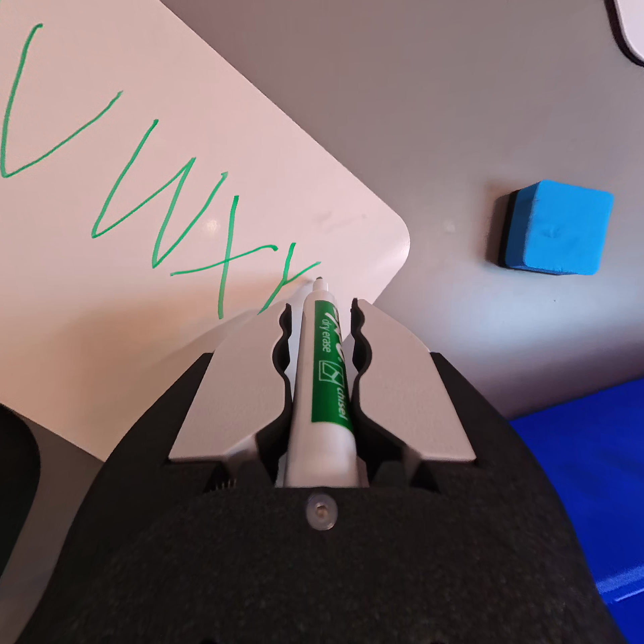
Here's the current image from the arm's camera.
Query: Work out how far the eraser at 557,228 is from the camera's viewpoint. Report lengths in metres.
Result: Approximately 0.157 m
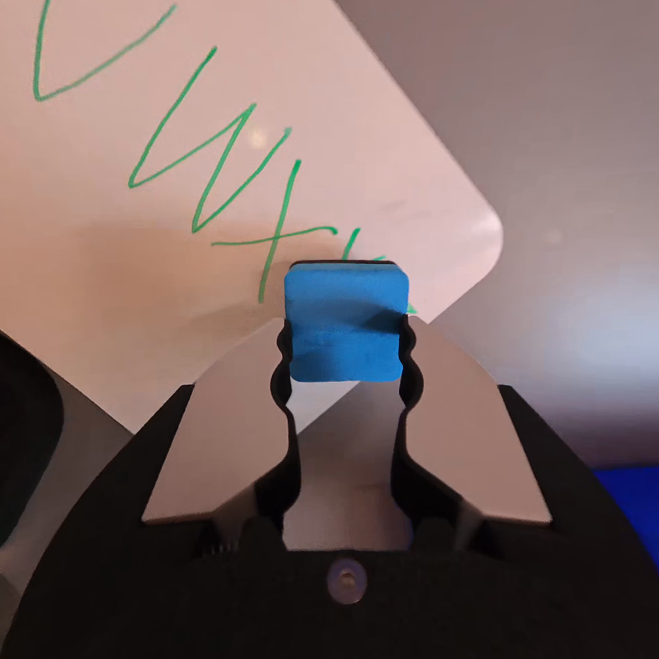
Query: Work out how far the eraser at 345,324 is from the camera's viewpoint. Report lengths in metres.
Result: Approximately 0.140 m
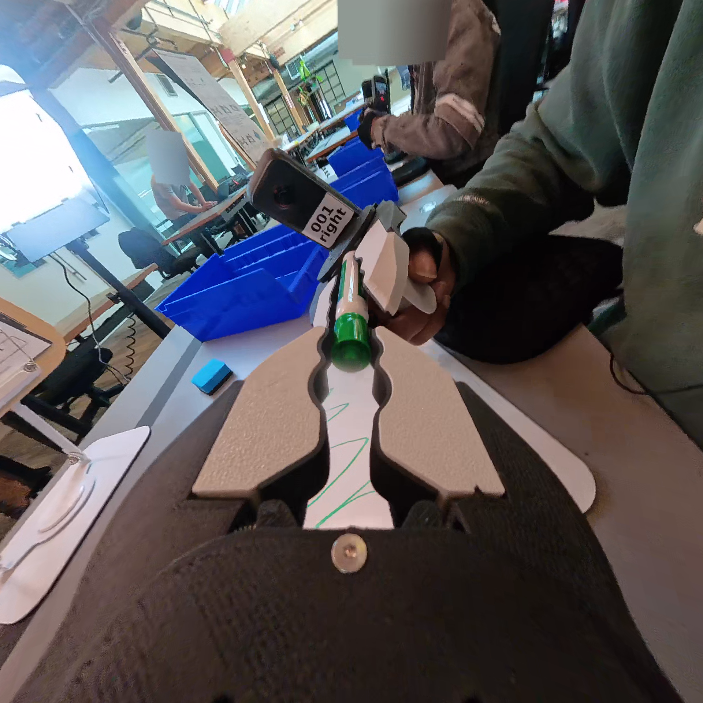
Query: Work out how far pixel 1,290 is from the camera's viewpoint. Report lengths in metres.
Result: Approximately 3.605 m
